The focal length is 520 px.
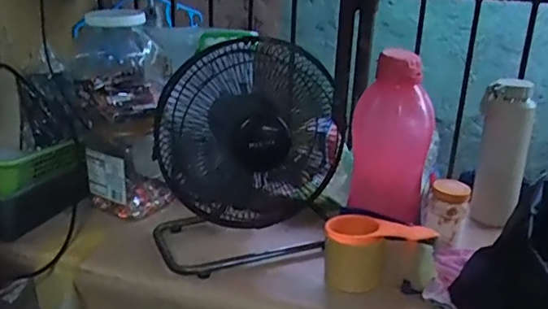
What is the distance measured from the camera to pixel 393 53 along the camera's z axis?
0.741m

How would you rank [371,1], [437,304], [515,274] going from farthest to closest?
[371,1], [437,304], [515,274]

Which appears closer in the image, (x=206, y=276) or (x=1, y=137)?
(x=206, y=276)

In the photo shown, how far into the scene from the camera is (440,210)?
0.784 m

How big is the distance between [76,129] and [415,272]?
23.68 inches

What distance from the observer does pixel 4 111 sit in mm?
889

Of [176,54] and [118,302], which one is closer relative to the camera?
[118,302]

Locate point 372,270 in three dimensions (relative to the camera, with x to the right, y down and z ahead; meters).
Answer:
(0.135, 0.158, 0.713)

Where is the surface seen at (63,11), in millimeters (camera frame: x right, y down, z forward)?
(-450, -306, 1122)

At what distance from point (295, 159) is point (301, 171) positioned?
2.6cm

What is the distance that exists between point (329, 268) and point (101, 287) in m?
0.330

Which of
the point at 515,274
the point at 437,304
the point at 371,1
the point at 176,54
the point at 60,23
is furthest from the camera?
the point at 60,23

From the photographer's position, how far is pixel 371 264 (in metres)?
0.710

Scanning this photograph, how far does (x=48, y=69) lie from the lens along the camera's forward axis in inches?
34.97

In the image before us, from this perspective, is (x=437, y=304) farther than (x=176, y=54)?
No

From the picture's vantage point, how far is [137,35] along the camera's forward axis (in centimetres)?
82.4

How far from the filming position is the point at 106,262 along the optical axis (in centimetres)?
78.5

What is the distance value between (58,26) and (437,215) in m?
0.874

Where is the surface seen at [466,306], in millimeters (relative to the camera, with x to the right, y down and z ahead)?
(249, 197, 678)

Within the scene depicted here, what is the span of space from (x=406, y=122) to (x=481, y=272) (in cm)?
24.7

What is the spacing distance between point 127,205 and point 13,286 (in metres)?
0.208

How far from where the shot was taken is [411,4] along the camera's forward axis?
191.4 cm

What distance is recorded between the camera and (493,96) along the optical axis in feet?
2.824
